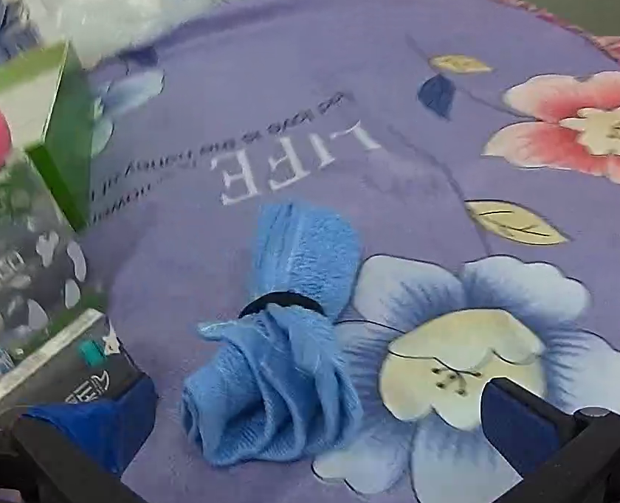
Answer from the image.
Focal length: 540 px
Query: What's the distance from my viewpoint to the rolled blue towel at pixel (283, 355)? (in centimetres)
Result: around 19.3 cm
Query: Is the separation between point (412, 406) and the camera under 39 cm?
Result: yes
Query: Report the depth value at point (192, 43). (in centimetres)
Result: around 52.0 cm
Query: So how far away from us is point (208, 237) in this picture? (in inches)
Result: around 11.8 in
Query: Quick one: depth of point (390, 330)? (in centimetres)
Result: around 22.7 cm
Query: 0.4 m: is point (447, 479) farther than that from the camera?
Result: no
